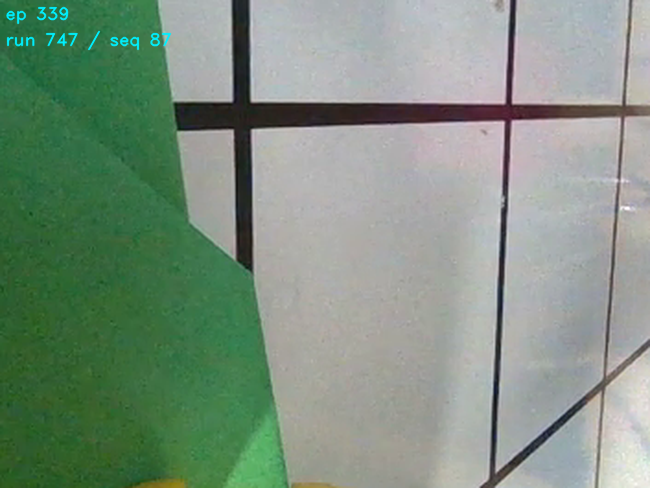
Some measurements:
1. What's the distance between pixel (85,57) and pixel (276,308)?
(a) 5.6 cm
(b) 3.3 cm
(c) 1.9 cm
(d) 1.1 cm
(a) 5.6 cm
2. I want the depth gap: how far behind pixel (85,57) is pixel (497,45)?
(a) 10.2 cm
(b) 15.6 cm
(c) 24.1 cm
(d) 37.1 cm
(a) 10.2 cm
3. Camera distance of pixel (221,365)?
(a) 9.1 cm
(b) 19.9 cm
(a) 9.1 cm
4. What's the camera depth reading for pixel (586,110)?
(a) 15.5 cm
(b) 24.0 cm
(b) 24.0 cm
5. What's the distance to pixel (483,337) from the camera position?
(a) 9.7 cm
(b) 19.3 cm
(b) 19.3 cm
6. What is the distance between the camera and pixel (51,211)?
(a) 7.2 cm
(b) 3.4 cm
(a) 7.2 cm
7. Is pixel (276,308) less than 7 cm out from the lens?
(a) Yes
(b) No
(b) No
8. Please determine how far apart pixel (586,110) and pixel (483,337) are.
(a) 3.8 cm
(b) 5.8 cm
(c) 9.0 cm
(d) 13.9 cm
(c) 9.0 cm
